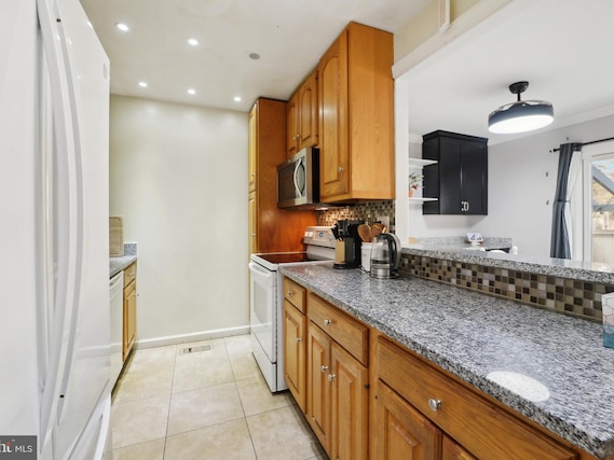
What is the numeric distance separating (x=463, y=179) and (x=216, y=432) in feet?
13.1

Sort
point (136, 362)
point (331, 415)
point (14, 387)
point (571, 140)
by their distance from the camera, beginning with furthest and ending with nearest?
point (571, 140)
point (136, 362)
point (331, 415)
point (14, 387)

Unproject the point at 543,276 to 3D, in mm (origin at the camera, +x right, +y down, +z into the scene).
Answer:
(876, 172, 1054)

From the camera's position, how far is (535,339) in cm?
77

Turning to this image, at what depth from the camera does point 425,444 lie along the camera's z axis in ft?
2.50

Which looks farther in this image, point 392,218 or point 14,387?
point 392,218

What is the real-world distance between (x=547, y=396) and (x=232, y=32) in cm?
228

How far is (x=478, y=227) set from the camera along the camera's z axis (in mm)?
4338

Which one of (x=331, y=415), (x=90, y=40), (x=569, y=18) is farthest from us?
(x=569, y=18)

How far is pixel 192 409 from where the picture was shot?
6.18 feet

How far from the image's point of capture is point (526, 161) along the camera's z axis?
12.5 feet

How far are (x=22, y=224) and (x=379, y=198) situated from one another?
1.71 metres

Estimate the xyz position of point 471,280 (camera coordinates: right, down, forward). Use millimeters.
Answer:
(767, 237, 1329)

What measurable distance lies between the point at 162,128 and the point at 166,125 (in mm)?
54

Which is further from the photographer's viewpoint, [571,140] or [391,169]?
[571,140]

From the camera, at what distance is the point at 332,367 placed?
129 cm

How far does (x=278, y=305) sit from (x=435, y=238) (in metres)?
2.90

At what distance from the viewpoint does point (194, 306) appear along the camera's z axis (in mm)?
3001

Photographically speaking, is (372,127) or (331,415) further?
(372,127)

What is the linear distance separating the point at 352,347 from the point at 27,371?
3.08 feet

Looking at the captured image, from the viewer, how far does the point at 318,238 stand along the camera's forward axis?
2597mm

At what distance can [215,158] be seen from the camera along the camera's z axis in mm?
3082

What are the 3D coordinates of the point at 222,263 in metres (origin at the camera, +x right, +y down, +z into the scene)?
(-0.92, 0.37, 3.13)
